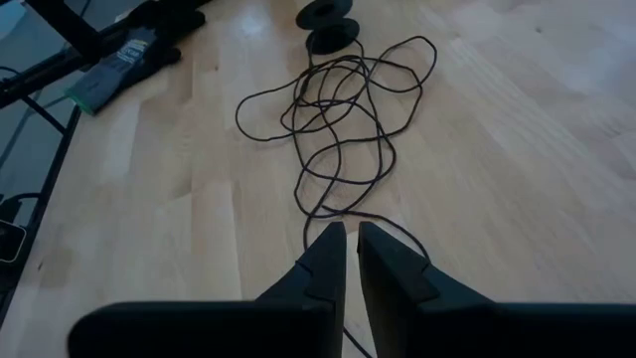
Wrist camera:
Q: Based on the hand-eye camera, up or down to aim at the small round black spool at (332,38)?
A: up
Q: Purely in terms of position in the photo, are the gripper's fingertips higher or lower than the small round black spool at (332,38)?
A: lower
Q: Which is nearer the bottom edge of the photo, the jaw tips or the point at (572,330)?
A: the point at (572,330)
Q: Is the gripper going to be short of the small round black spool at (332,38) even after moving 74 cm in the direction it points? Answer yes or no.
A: no
